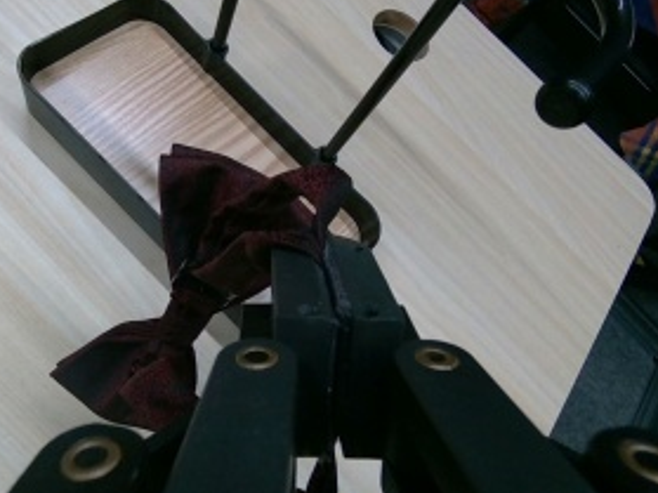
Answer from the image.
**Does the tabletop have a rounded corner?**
Yes, it does.

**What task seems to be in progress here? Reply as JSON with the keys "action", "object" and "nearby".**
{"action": "holding or moving", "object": "dark red bow tie", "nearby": "wood-based tray with a dark rim"}

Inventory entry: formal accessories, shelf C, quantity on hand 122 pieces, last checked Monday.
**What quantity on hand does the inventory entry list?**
122 pieces

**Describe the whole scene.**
A black gripper reaches in from the bottom of the view, with a dark red bow tie at its tips. Below it is a pale wood-grain table holding a dark-rimmed tray with a wooden base and thin dark rods rising from its edge. Past the table's edge are dark objects and a bit of plaid fabric.

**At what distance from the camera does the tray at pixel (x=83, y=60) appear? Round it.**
11 in.

